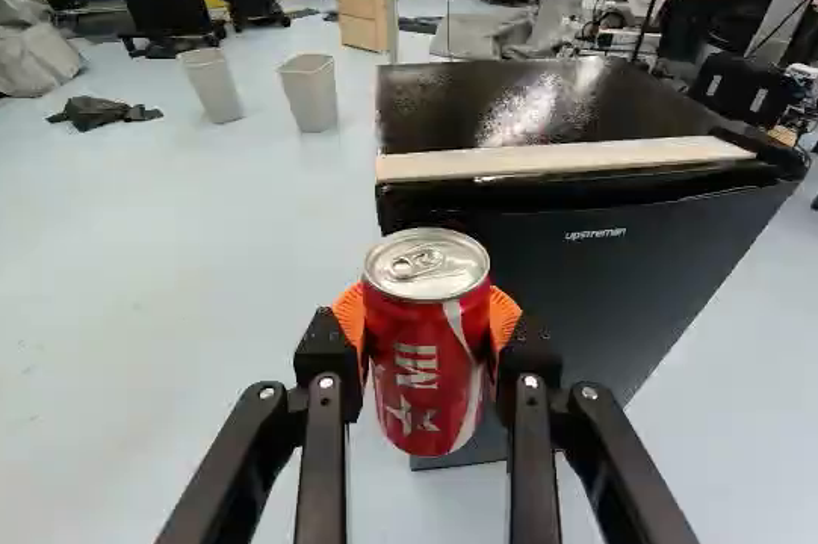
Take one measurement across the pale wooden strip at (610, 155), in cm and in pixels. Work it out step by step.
Physical size ≈ 42.6 cm
Opposite edges: (376, 168), (742, 148)
Size in the image = sqrt((742 - 376)^2 + (168 - 148)^2) = 367 px
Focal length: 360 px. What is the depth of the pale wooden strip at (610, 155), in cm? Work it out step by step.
Distance = focal length * physical size / size in the image = 360 * 42.6 / 367 = 41.8 cm
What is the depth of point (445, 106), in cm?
53.5
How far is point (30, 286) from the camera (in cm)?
131.6
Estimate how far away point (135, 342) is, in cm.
114.3
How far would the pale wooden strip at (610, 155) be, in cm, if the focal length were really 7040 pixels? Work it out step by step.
Distance = focal length * physical size / size in the image = 7040 * 42.6 / 367 = 817.2 cm
